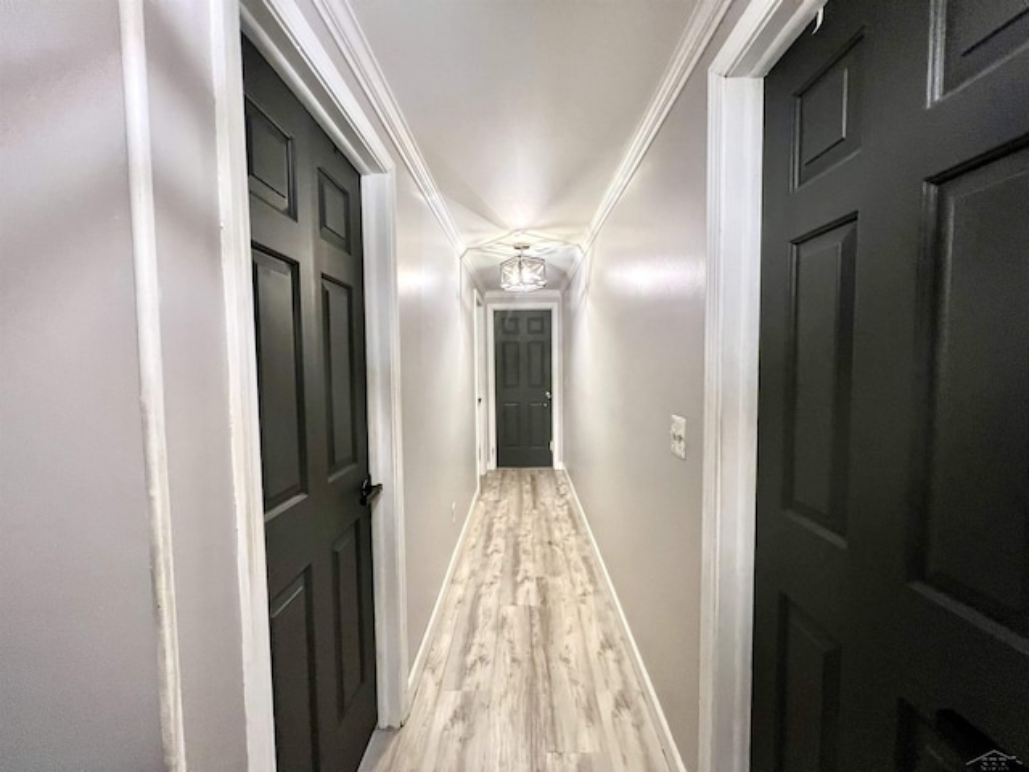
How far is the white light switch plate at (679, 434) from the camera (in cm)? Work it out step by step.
Edge pixels: (678, 415), (677, 457)
Physical size ~ 13.3 cm
Size in the image = sqrt((678 - 677)**2 + (457 - 415)**2) = 42 px
Focal length ~ 410 px
Distance = focal length * physical size / size in the image = 410 * 13.3 / 42 = 129.8 cm
